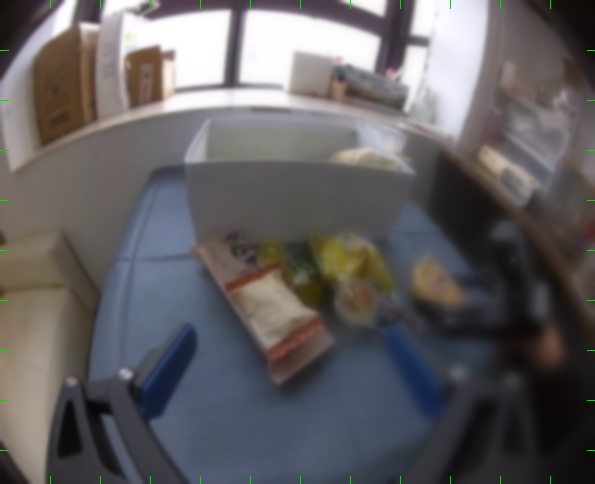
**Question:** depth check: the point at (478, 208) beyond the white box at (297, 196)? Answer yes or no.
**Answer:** yes

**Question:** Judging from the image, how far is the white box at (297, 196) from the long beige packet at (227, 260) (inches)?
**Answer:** ~4.2 inches

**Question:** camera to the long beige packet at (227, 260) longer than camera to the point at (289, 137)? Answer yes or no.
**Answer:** no

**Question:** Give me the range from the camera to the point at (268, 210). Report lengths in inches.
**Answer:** ~10.3 inches

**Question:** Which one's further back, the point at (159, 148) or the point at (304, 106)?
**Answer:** the point at (304, 106)

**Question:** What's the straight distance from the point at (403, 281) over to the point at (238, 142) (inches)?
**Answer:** ~14.2 inches

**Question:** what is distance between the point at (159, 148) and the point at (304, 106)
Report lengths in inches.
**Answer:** ~14.3 inches

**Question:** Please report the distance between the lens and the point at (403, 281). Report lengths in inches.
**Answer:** ~11.4 inches

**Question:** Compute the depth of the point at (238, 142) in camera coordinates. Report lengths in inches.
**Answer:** ~14.7 inches

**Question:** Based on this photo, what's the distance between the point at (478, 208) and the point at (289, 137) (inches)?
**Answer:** ~41.8 inches

